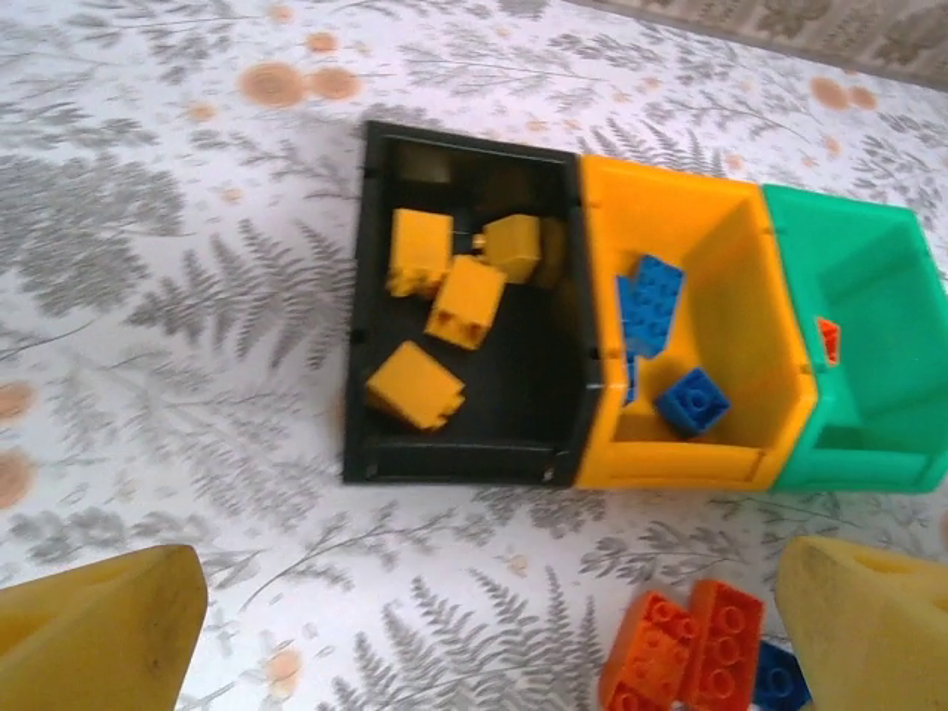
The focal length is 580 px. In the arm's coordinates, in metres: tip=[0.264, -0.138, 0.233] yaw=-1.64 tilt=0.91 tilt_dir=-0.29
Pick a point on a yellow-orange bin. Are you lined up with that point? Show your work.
Yellow-orange bin: at (696, 462)
Going straight down, the gripper lands at: (369, 601)
Offset right in the image ≈ 0.167 m
Offset up in the image ≈ 0.068 m
Image right, in the arm's axes = (cos(yaw), sin(yaw)) = (cos(-1.64), sin(-1.64)) = (-0.069, -0.998)
Image up, in the arm's axes = (-sin(yaw), cos(yaw)) = (0.998, -0.069)
Move = offset right × image right + offset up × image up = 0.167 × (-0.069, -0.998) + 0.068 × (0.998, -0.069) = (0.056, -0.171) m
Target = tip + move = (0.264, -0.138) + (0.056, -0.171) = (0.320, -0.309) m
Distance to move = √(0.056² + (-0.171)²) = 0.180 m
Lined up (within 0.02 m)? 0.180 ≥ 0.02, so no
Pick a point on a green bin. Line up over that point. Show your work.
Green bin: at (874, 319)
Going straight down, the gripper lands at: (369, 601)
Offset right in the image ≈ 0.328 m
Offset up in the image ≈ 0.177 m
Image right, in the arm's axes = (cos(yaw), sin(yaw)) = (cos(-1.64), sin(-1.64)) = (-0.069, -0.998)
Image up, in the arm's axes = (-sin(yaw), cos(yaw)) = (0.998, -0.069)
Move = offset right × image right + offset up × image up = 0.328 × (-0.069, -0.998) + 0.177 × (0.998, -0.069) = (0.154, -0.340) m
Target = tip + move = (0.264, -0.138) + (0.154, -0.340) = (0.418, -0.478) m
Distance to move = √(0.154² + (-0.340)²) = 0.373 m
Lined up to begin with (within 0.02 m)? 0.373 ≥ 0.02, so no
